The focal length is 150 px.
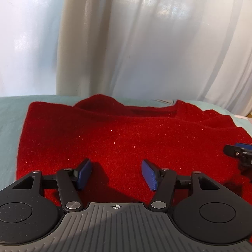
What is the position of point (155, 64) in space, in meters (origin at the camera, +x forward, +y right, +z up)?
(0.381, 0.087, 0.174)

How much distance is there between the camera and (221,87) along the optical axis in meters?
0.481

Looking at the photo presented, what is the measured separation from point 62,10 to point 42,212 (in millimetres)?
328

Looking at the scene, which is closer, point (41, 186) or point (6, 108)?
point (41, 186)

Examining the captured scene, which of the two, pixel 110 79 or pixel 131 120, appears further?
pixel 110 79

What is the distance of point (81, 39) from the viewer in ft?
0.862

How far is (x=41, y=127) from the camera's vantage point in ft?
0.595

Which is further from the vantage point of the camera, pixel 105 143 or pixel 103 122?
pixel 103 122

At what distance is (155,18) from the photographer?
0.938ft

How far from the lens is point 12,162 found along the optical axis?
152mm

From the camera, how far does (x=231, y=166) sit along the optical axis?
186 mm

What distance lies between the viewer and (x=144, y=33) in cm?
31.3

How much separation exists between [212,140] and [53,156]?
0.251 meters

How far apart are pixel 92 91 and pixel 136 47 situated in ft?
0.550

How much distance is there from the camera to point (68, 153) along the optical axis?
0.162 meters

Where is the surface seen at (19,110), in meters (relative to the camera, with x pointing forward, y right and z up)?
(0.236, -0.214, 0.033)

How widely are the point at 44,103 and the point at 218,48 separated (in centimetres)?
53.1
